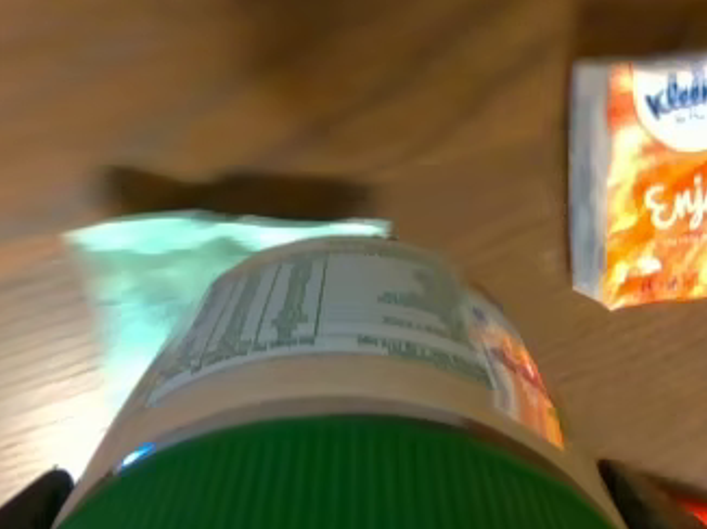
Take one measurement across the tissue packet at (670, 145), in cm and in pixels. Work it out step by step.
Real size ≈ 7.1 cm
Opposite edges: (670, 57), (670, 300)
Size in the image = 300 - 57 = 243 px
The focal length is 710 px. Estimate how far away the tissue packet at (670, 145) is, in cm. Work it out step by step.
Distance = focal length * real size / size in the image = 710 * 7.1 / 243 = 20.7 cm
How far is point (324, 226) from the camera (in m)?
0.222
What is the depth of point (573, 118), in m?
0.219
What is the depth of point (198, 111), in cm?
20.9
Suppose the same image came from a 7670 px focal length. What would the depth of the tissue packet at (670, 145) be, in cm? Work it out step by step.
Distance = focal length * real size / size in the image = 7670 * 7.1 / 243 = 224.1 cm
